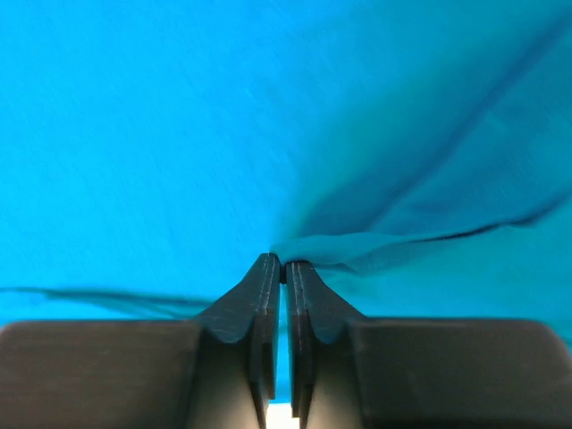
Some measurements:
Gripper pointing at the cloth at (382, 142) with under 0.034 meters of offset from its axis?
no
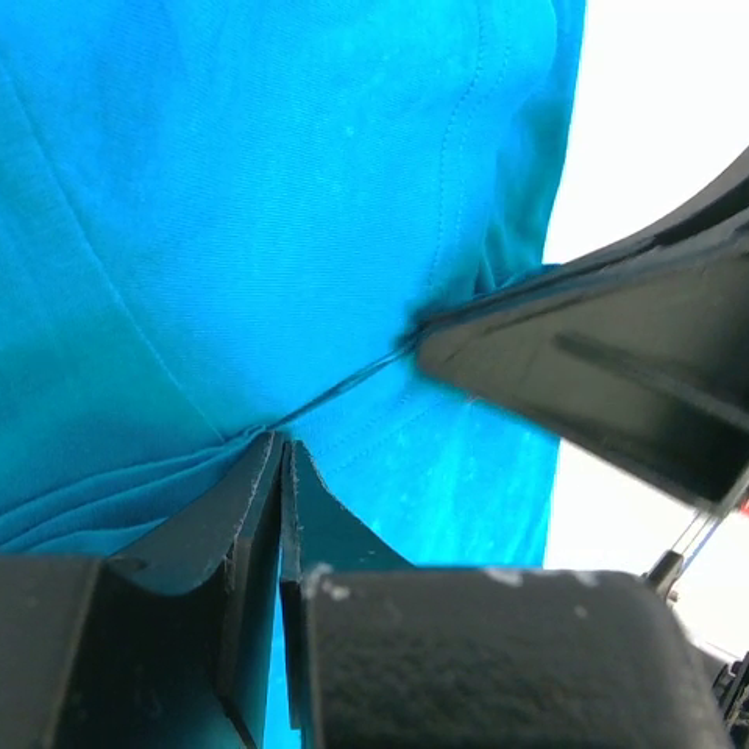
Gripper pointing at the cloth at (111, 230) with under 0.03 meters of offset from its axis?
no
